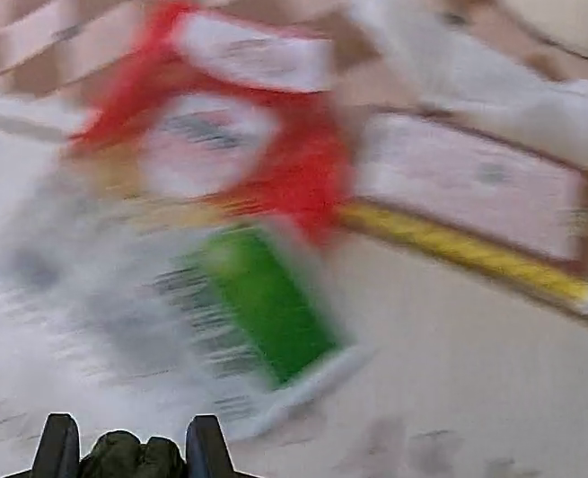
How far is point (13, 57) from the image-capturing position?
0.346 metres

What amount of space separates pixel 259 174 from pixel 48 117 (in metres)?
0.141

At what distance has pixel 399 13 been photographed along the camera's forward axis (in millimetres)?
324

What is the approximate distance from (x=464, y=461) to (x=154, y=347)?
0.485 feet

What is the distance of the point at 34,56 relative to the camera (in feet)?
1.130

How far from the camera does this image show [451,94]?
11.75 inches

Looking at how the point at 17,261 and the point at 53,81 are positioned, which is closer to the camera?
the point at 17,261

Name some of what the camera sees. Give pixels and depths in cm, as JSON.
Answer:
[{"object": "green packet", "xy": [270, 301], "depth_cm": 25.5}, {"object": "red bag", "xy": [225, 130], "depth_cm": 29.7}, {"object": "tablecloth", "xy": [450, 400], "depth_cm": 23.2}]

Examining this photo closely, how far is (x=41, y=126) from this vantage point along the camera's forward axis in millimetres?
313

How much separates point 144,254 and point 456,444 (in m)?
0.171

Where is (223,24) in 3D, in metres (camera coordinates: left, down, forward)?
(0.038, -0.133, 0.332)

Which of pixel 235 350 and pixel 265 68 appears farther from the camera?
pixel 265 68

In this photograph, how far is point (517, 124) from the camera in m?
0.279

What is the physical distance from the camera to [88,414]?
0.232m

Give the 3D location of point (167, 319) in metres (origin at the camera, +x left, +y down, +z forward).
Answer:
(0.058, 0.037, 0.253)

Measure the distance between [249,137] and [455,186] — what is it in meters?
0.109

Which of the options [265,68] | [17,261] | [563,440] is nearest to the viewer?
[563,440]

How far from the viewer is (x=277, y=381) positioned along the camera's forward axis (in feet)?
0.783
